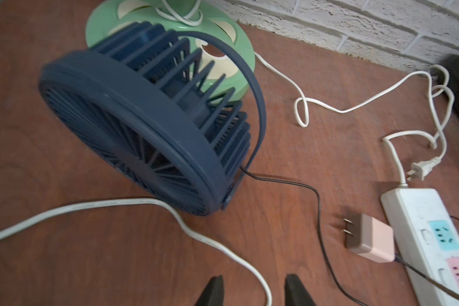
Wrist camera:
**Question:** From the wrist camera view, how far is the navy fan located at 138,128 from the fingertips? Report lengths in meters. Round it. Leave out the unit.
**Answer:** 0.09

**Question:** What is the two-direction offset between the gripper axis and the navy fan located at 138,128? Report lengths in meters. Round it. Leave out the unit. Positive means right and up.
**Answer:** [-0.05, 0.06]

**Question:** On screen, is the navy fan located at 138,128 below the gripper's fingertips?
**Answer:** no

